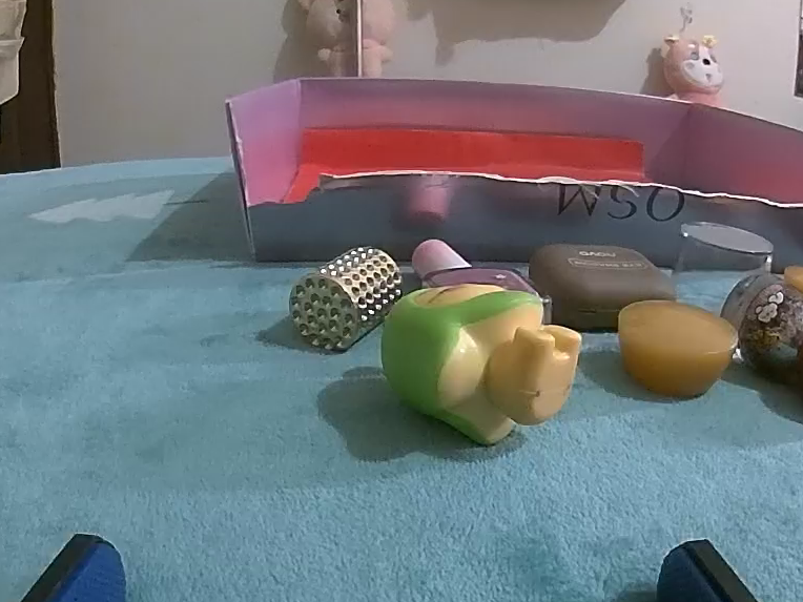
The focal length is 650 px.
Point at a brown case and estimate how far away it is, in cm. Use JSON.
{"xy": [589, 286], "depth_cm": 20.9}
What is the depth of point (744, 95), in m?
1.287
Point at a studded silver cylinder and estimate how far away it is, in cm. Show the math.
Position in the image: (343, 301)
Endpoints: (298, 333), (393, 260)
Size in pixels = √((393 - 298)² + (333 - 260)²) = 120 px
Actual size ≈ 3.8 cm
Distance = focal length × actual size / size in pixels = 650 × 3.8 / 120 = 20.6 cm
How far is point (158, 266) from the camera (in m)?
0.269
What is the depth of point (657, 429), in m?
0.159
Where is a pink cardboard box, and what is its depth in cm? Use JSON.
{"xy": [793, 186], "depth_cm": 33.0}
